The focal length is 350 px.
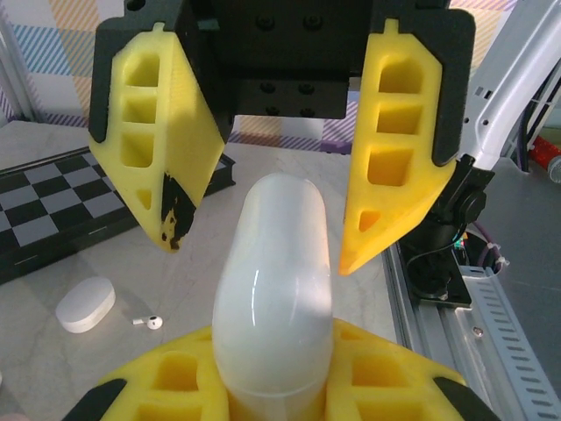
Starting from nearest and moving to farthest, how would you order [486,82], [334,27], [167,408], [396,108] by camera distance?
1. [167,408]
2. [396,108]
3. [334,27]
4. [486,82]

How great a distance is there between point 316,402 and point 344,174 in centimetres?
57.2

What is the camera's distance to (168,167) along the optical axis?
10.1 cm

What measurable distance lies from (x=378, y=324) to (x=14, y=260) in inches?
16.06

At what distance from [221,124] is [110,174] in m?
0.06

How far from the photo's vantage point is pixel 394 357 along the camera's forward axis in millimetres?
67

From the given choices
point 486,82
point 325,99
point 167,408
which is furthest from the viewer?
point 486,82

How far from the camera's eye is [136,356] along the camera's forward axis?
13.04 inches

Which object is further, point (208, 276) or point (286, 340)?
point (208, 276)

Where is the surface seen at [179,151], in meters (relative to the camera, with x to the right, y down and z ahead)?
(-0.030, -0.019, 0.108)

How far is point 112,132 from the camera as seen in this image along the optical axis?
0.10 m

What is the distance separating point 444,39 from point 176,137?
0.256 feet

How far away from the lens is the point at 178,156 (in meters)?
0.11

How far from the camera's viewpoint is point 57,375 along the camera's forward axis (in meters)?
0.31

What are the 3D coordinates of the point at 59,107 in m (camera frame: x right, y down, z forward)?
(-0.475, -0.229, 0.749)

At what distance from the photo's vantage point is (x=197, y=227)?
0.48 m

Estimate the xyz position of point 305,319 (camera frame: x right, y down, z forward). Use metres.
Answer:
(0.005, 0.018, 0.057)

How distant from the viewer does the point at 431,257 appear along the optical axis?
0.44m

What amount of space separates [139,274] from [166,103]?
35.2cm

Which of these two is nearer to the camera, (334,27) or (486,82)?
(334,27)

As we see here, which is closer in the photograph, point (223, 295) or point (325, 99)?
point (223, 295)

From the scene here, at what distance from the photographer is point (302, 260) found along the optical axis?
6.4cm
